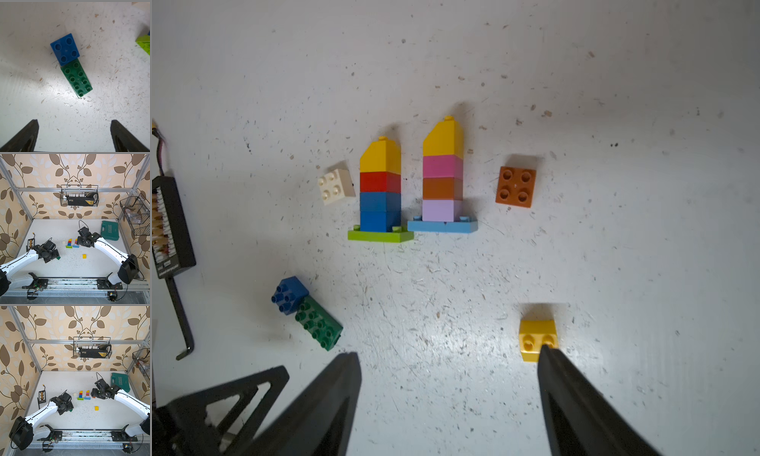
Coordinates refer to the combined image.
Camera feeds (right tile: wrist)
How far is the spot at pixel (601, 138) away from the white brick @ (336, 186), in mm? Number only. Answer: 272
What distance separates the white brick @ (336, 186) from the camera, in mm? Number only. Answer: 283
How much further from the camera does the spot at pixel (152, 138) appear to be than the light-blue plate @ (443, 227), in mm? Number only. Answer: 159
